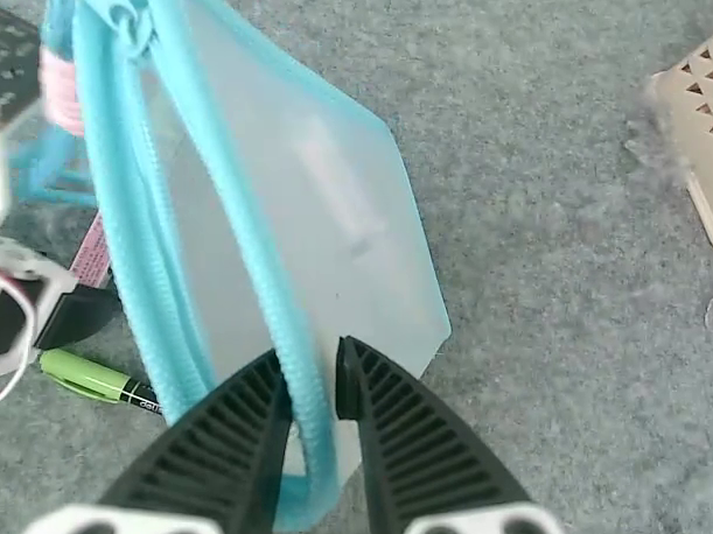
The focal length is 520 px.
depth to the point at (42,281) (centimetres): 19.9
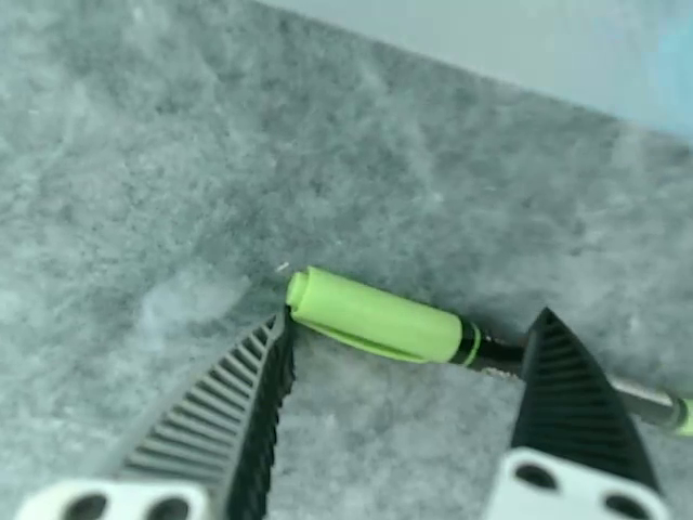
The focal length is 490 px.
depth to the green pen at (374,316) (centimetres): 12.0
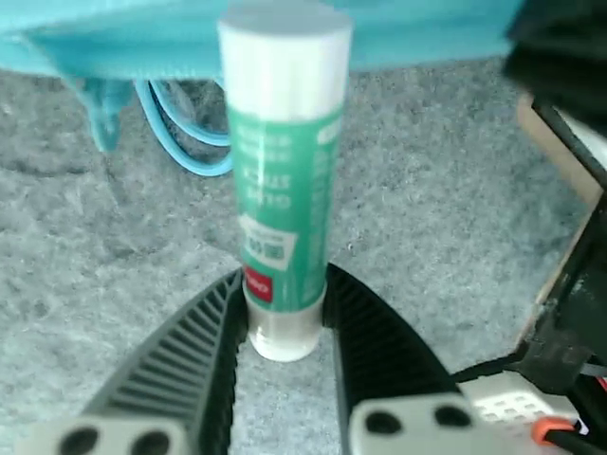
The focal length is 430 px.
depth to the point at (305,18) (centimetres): 7.0
